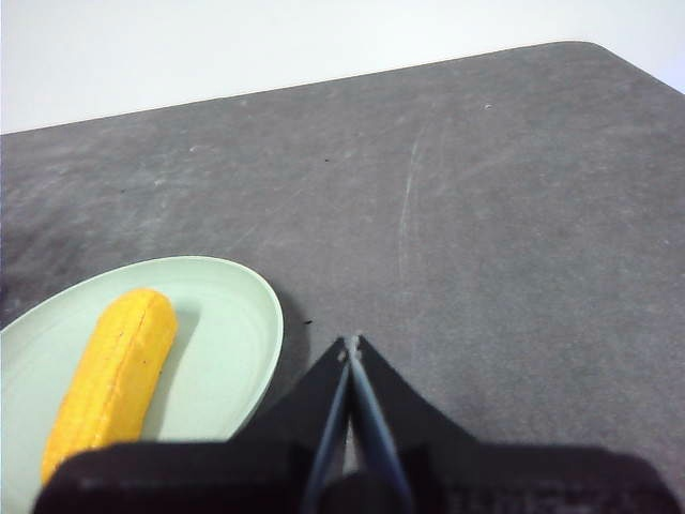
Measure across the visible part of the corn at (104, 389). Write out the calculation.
True span: about 4.0 cm
Edges: (73, 378), (148, 405)
Span in the image = sqrt((148 - 73)^2 + (405 - 378)^2) = 80 px
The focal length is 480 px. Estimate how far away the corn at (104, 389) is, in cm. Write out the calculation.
Depth = focal length * true span / span in the image = 480 * 4.0 / 80 = 24.0 cm
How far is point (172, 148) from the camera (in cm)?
61.0
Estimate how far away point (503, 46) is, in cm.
70.7
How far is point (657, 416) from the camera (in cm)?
22.6
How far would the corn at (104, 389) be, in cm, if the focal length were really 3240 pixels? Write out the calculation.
Depth = focal length * true span / span in the image = 3240 * 4.0 / 80 = 162.0 cm
